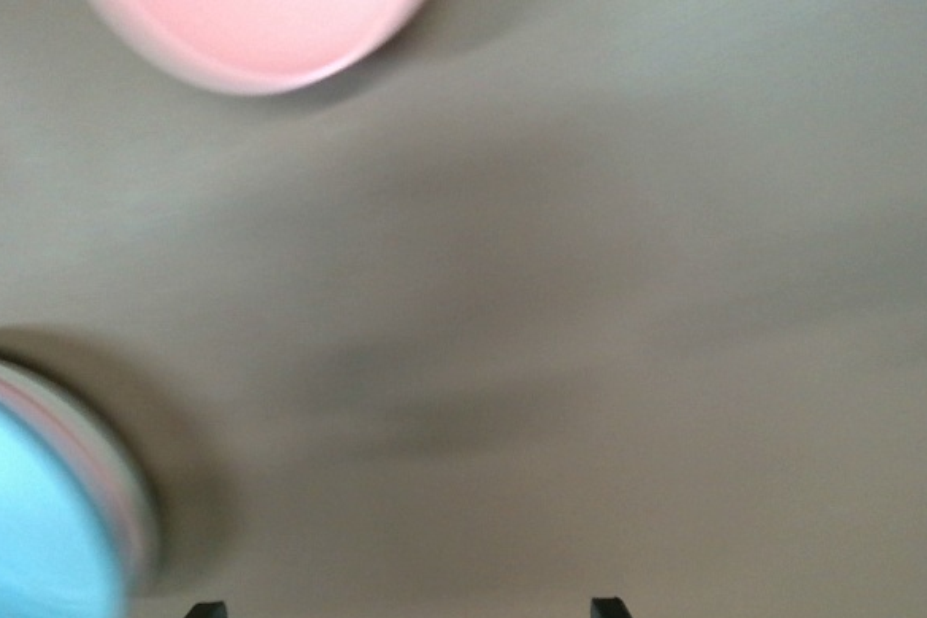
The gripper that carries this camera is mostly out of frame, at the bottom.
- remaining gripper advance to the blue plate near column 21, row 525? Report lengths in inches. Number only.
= 7.5
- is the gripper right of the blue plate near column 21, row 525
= yes
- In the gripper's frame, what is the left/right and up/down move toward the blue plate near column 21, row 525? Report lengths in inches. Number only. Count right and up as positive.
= -9.4, -1.8
